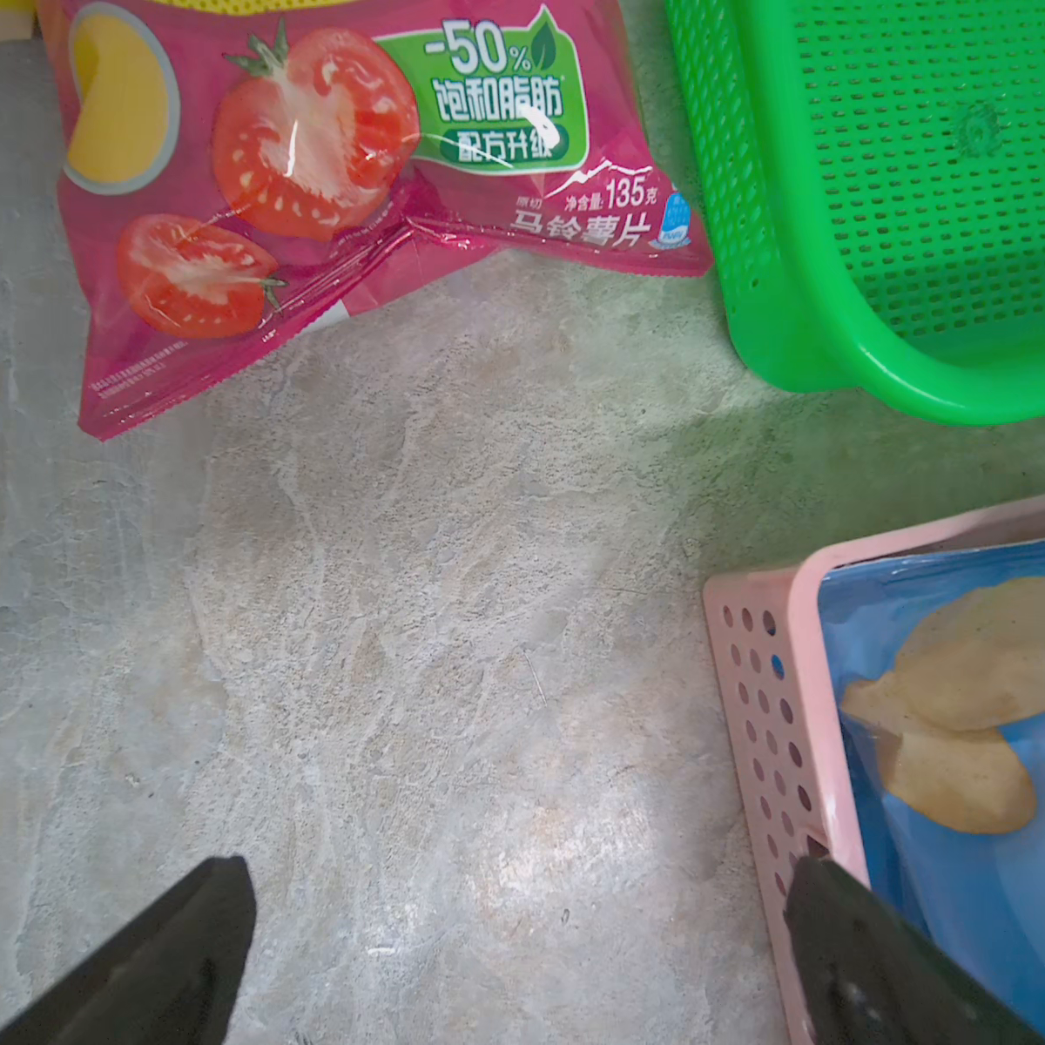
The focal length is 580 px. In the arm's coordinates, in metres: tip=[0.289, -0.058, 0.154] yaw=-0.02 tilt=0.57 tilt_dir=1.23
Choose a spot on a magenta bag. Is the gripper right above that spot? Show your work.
Magenta bag: pixel (305, 158)
Where the gripper would land: (455, 705)
Offset right in the image ≈ -0.046 m
Offset up in the image ≈ 0.146 m
Image right, in the arm's axes = (cos(yaw), sin(yaw)) = (cos(-0.02), sin(-0.02)) = (1.000, -0.020)
Image up, in the arm's axes = (-sin(yaw), cos(yaw)) = (0.020, 1.000)
Move = offset right * image right + offset up * image up = -0.046 * (1.000, -0.020) + 0.146 * (0.020, 1.000) = (-0.043, 0.147) m
Target = tip + move = (0.289, -0.058) + (-0.043, 0.147) = (0.246, 0.089) m
Distance to move = sqrt((-0.043)^2 + 0.147^2) = 0.153 m
Lined up (within 0.02 m)? 0.153 >= 0.02, so no
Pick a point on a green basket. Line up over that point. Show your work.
Green basket: pixel (1036, 208)
Where the gripper would land: (455, 705)
Offset right in the image ≈ 0.297 m
Offset up in the image ≈ 0.225 m
Image right, in the arm's axes = (cos(yaw), sin(yaw)) = (cos(-0.02), sin(-0.02)) = (1.000, -0.020)
Image up, in the arm's axes = (-sin(yaw), cos(yaw)) = (0.020, 1.000)
Move = offset right * image right + offset up * image up = 0.297 * (1.000, -0.020) + 0.225 * (0.020, 1.000) = (0.301, 0.219) m
Target = tip + move = (0.289, -0.058) + (0.301, 0.219) = (0.590, 0.161) m
Distance to move = sqrt(0.301^2 + 0.219^2) = 0.372 m
Lined up already (within 0.02 m)? 0.372 >= 0.02, so no
